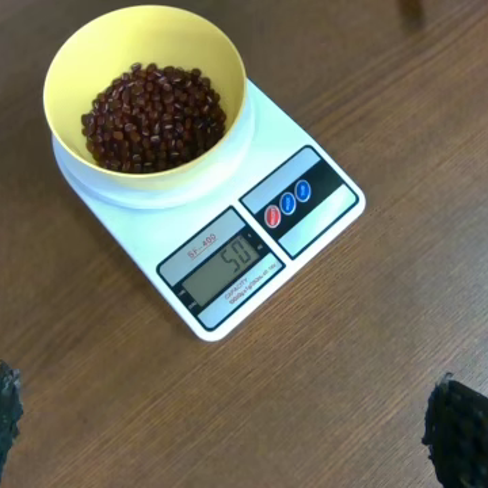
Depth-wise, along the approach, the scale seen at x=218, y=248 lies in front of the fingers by one hundred ninety-two millimetres.
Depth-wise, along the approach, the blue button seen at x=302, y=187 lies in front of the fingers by two hundred twenty-four millimetres.
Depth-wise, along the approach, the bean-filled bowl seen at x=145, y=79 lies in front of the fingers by two hundred fifty-one millimetres.
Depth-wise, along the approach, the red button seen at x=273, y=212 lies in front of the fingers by two hundred twelve millimetres.
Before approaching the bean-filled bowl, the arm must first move fifty-seven millimetres to the left and forty-two millimetres up.
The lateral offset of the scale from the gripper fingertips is seven millimetres to the left.
